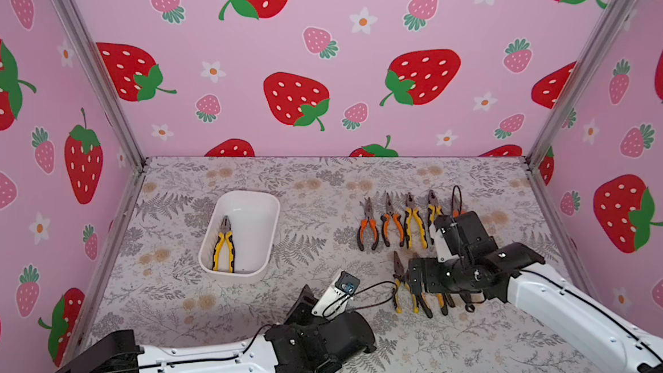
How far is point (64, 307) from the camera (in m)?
0.918
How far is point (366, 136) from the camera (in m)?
1.206
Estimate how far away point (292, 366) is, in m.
0.562
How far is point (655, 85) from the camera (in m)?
0.828
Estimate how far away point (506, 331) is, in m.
0.909
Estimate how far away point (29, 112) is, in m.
0.784
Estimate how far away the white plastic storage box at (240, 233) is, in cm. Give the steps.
Opposite edges: (234, 277), (247, 189)
Real span ≈ 22.5 cm
Span in pixels = √((247 - 234)² + (277 - 189)²) = 89 px
Focal length ≈ 420 px
Depth = focal length · real span / span in pixels = 420 · 22.5 / 89 = 106.2 cm
